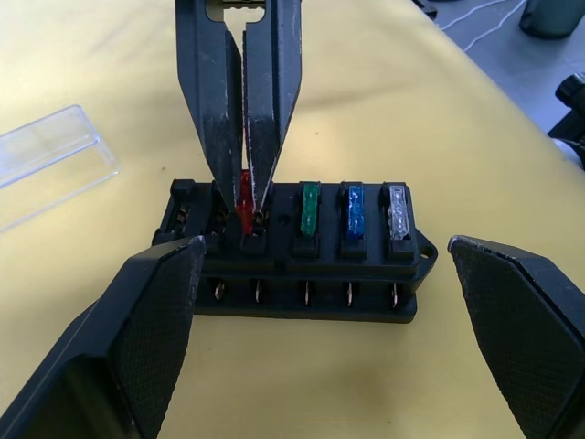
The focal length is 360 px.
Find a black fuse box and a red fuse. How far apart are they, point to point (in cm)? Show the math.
Black fuse box: at (275, 272), depth ~ 11.7 cm
Red fuse: at (244, 208), depth ~ 11.0 cm
Gap in the image plane ~ 2.2 cm
Depth gap = 11.7 - 11.0 = 0.7 cm
Total distance = sqrt(gap in the image plane**2 + depth gap**2) = sqrt(2.2**2 + 0.7**2) = 2.3 cm
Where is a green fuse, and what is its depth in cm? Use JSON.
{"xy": [312, 189], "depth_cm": 12.2}
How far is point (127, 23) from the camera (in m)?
0.278
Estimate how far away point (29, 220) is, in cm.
16.5
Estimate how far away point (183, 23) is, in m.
0.098
